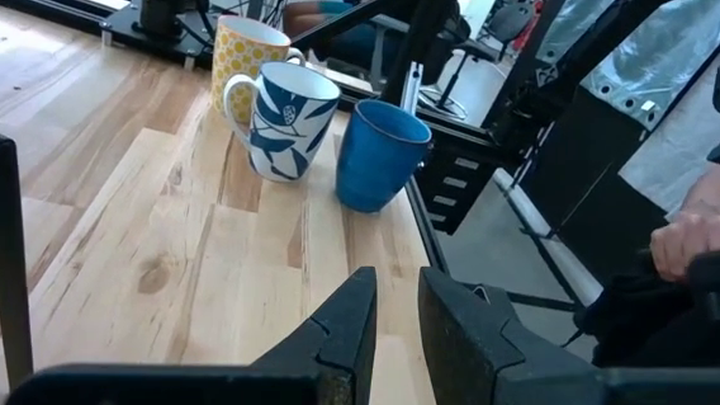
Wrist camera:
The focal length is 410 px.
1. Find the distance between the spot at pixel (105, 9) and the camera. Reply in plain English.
In this image, the depth of the spot at pixel (105, 9) is roughly 0.62 metres.
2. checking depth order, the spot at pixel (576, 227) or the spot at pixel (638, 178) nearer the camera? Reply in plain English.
Looking at the spot at pixel (576, 227) and the spot at pixel (638, 178), the camera sits closer to the spot at pixel (638, 178).
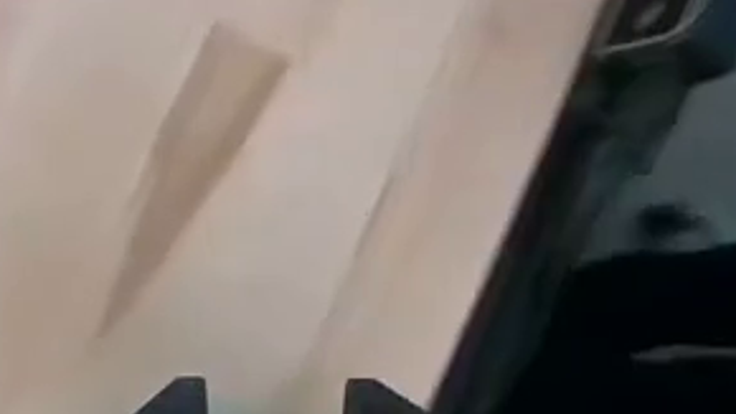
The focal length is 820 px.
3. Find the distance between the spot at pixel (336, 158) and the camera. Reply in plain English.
In this image, the depth of the spot at pixel (336, 158) is roughly 0.31 metres.
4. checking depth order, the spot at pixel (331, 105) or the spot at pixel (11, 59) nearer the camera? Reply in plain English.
Looking at the spot at pixel (331, 105) and the spot at pixel (11, 59), the camera sits closer to the spot at pixel (11, 59).
